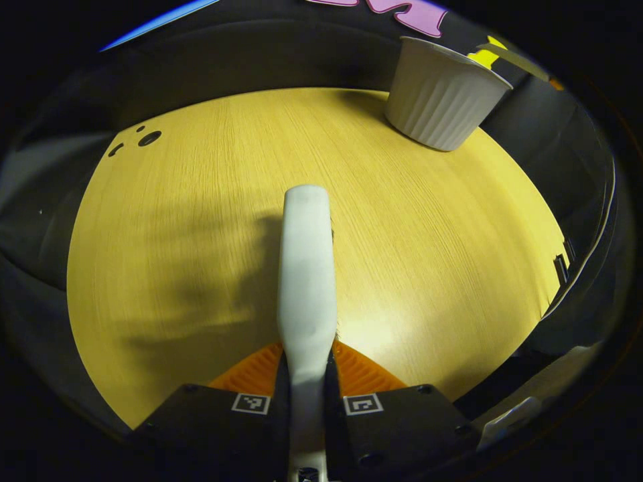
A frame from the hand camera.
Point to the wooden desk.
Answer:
(177, 268)
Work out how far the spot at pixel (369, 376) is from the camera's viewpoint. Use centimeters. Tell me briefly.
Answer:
Its depth is about 8.7 cm.
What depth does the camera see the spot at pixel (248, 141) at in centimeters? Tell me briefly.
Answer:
Its depth is about 24.2 cm.
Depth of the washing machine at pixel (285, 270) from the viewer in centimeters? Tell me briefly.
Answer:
This image doesn't seem to have a washing machine in it.
